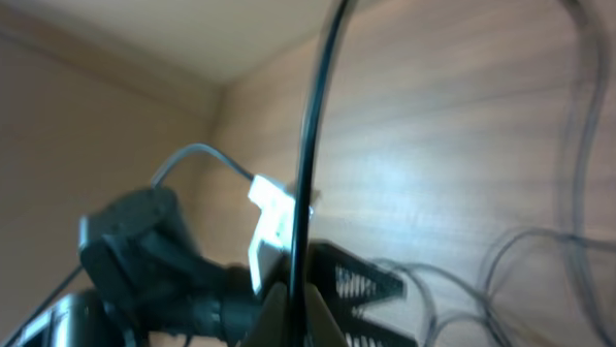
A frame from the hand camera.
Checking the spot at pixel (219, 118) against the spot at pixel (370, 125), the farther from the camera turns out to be the spot at pixel (219, 118).
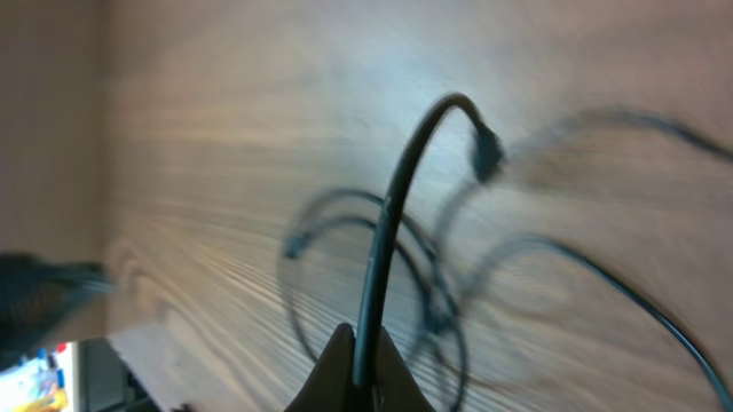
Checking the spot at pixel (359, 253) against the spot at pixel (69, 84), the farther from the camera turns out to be the spot at pixel (69, 84).
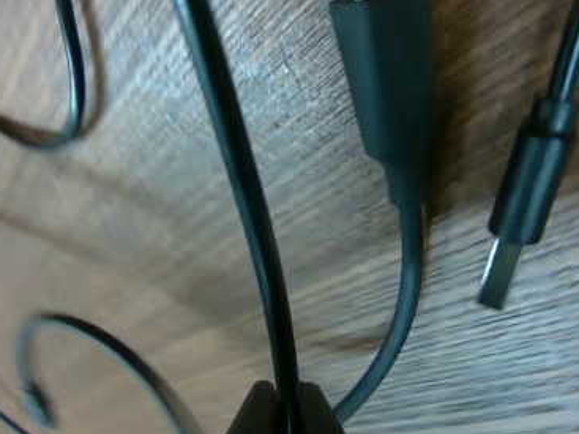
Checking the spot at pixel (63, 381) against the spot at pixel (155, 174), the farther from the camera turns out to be the spot at pixel (63, 381).
